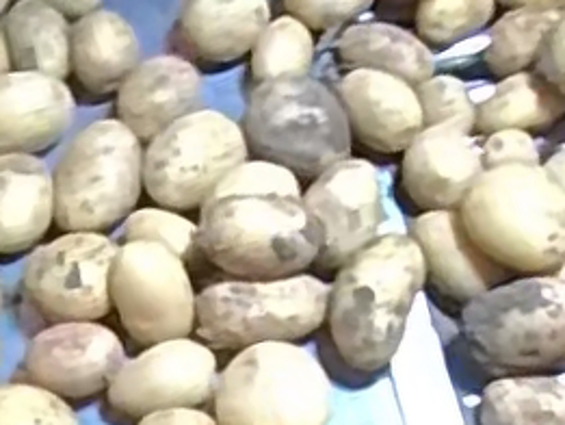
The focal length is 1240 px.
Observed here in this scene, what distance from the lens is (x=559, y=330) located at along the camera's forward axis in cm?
52.3

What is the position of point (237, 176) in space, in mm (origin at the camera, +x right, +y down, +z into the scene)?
(-22, -17, 594)

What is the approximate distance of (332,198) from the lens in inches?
22.35

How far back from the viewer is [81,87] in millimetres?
650

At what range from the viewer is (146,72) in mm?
619

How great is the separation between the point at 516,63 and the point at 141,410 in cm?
25.3

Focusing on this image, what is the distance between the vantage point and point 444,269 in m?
0.57

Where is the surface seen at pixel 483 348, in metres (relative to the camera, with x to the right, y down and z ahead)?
(0.087, 0.059, 0.536)

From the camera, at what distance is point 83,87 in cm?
64.9

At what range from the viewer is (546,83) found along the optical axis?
1.940ft

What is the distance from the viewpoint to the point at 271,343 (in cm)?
54.5

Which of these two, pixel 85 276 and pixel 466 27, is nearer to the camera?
pixel 85 276

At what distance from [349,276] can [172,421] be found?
101mm

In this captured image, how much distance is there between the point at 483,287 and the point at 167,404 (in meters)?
0.15

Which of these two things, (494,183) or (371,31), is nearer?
(494,183)

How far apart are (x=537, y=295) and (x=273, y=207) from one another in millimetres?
120

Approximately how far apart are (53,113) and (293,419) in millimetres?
204

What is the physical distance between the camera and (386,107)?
59.3 centimetres

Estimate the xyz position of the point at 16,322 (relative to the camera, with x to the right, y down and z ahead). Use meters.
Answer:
(-0.127, 0.052, 0.589)

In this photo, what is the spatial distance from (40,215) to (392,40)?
0.20 m
